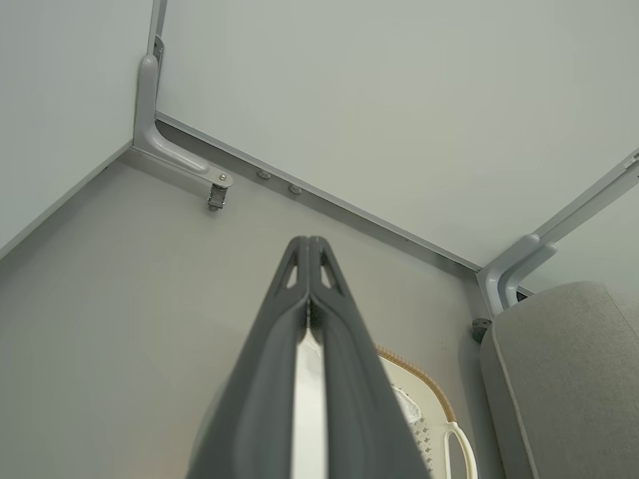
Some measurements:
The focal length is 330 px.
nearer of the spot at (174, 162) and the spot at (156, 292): the spot at (156, 292)
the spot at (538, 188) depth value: 30 inches
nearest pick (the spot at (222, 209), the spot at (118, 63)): the spot at (118, 63)
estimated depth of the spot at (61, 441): 14 inches
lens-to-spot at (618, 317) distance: 21 inches
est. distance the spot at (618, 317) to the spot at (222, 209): 29 inches
